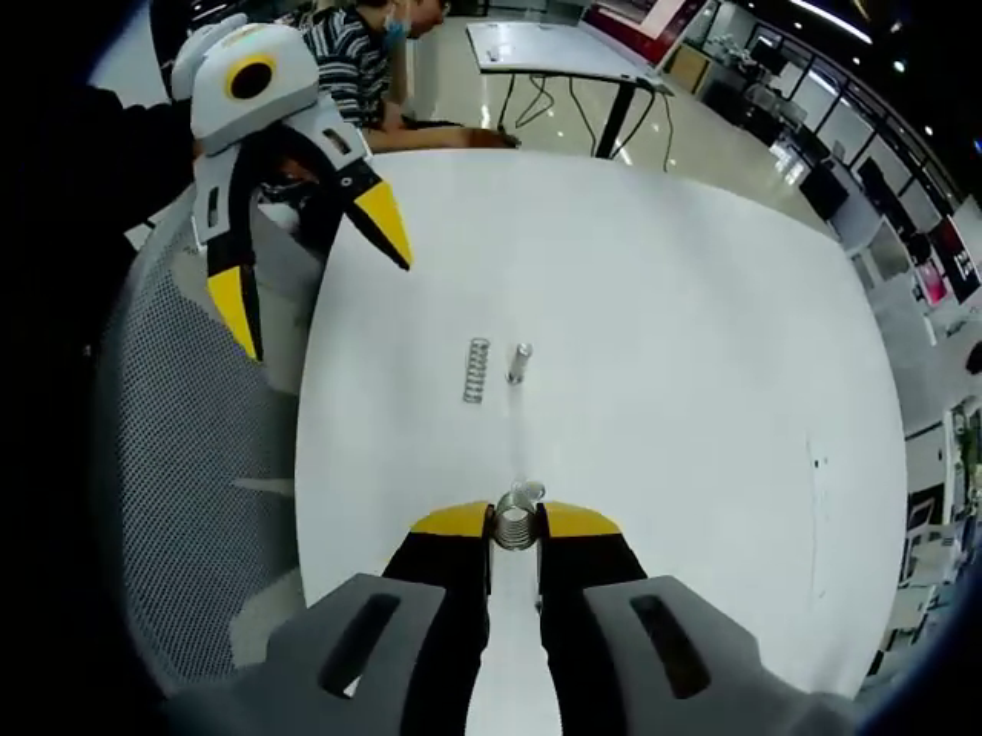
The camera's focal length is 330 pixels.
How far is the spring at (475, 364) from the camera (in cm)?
27.9
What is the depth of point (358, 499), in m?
0.22
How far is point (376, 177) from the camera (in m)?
0.14
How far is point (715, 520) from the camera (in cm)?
23.1
